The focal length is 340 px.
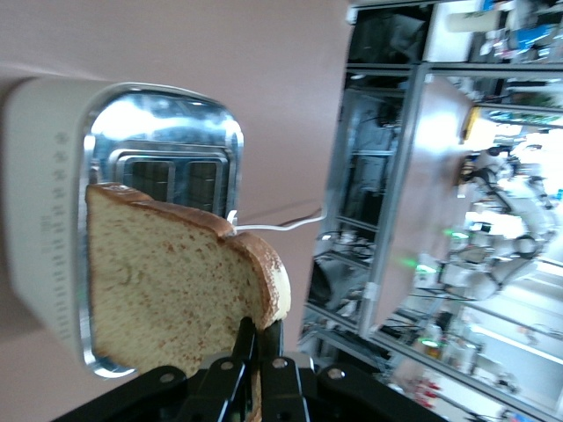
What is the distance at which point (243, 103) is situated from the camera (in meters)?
0.56

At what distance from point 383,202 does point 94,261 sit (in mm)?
1361

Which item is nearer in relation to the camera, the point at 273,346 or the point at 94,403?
the point at 94,403

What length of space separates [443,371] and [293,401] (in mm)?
1639

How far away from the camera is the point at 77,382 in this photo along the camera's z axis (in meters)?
0.45

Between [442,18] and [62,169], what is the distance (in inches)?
58.95

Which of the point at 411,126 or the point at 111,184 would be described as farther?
the point at 411,126

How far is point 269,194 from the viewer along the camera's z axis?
26.87 inches

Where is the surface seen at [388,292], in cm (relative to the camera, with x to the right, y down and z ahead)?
(52.1, 39.8, 169.1)

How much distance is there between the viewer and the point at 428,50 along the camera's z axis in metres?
1.28

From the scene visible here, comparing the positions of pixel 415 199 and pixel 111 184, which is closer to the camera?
pixel 111 184

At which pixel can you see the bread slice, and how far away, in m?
(171, 286), 0.184 m

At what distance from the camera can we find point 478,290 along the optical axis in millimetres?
1827

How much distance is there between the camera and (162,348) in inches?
7.70

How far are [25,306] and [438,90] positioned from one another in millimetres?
1583

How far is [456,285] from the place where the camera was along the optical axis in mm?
1951

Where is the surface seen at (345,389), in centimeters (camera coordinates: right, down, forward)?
(1.8, 5.3, 10.1)

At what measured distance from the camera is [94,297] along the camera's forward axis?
0.24 meters
